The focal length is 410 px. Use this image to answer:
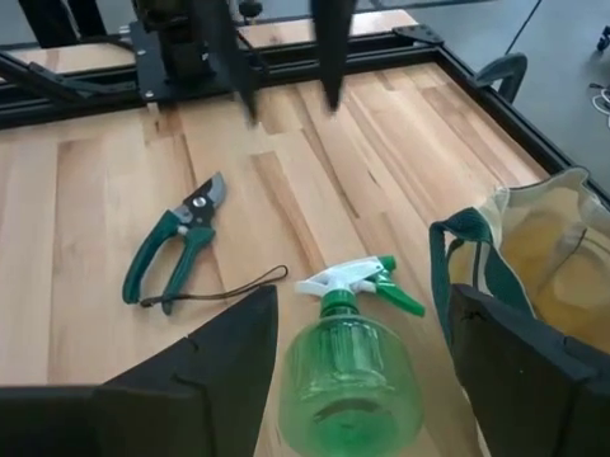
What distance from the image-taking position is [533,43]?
253.1 cm

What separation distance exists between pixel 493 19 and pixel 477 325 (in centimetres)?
326.9

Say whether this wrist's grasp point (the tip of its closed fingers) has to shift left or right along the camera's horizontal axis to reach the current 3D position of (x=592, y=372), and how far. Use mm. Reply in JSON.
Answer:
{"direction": "right", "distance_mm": 27}

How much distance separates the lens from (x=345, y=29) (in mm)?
186

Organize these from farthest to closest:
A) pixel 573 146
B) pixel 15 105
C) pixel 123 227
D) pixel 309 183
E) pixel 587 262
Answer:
pixel 573 146 > pixel 15 105 > pixel 309 183 > pixel 123 227 > pixel 587 262

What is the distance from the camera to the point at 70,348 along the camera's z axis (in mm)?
328

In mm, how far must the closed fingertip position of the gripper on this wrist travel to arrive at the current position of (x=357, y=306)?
222

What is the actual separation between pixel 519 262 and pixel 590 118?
2219mm

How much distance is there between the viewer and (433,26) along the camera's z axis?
2.661 meters

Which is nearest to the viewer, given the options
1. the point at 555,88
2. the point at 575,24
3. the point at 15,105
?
the point at 15,105

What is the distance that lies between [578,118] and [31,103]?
91.35 inches

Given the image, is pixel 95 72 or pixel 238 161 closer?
pixel 238 161

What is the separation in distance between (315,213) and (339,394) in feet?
0.734

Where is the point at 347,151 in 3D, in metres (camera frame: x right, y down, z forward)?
(0.051, -0.090, 0.485)

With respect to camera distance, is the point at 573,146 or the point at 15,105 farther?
the point at 573,146

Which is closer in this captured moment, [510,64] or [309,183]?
[309,183]

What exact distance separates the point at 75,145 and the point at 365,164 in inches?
13.09

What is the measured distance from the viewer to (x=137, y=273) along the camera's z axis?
352 mm

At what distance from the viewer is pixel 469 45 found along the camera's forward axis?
249.6 cm

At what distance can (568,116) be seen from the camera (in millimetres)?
2027

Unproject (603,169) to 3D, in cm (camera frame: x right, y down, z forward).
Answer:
(133.6, -26.5, 176.6)

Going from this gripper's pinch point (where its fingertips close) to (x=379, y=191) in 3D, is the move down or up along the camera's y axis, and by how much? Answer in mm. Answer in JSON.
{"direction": "up", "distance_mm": 60}

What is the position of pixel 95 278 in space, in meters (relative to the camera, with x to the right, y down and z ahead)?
(-0.183, 0.044, 0.370)

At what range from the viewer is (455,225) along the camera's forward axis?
0.800ft

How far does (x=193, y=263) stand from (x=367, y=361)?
0.202 metres

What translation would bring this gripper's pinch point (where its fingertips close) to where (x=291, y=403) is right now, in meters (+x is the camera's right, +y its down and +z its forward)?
(-0.024, 0.081, 0.129)

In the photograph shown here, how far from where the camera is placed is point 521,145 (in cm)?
49.9
